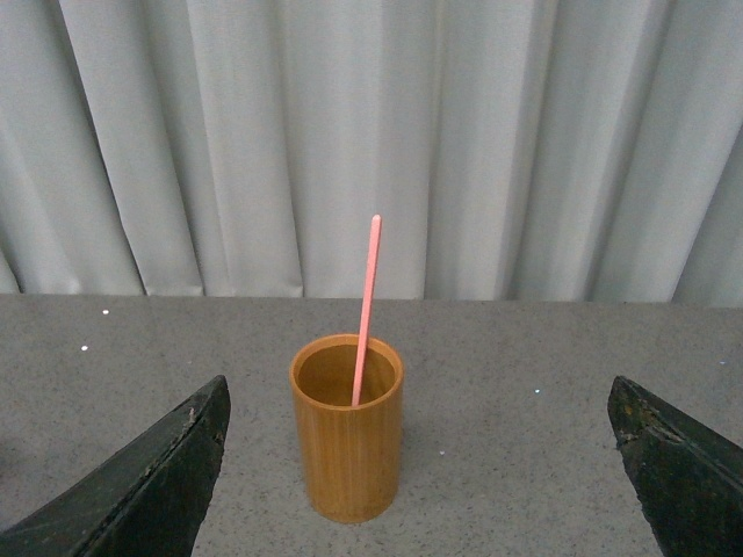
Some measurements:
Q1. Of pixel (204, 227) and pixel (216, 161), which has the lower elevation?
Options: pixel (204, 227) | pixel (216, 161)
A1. pixel (204, 227)

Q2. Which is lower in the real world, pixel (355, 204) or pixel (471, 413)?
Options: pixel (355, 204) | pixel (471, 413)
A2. pixel (471, 413)

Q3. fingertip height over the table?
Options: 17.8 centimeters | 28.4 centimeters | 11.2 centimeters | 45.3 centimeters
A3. 28.4 centimeters

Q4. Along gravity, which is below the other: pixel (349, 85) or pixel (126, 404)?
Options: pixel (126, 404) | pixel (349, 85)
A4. pixel (126, 404)

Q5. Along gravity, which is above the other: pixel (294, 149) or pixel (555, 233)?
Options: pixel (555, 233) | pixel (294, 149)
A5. pixel (294, 149)

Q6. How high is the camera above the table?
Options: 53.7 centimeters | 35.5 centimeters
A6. 35.5 centimeters

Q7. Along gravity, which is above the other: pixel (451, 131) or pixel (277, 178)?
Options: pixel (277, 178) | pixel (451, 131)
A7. pixel (451, 131)

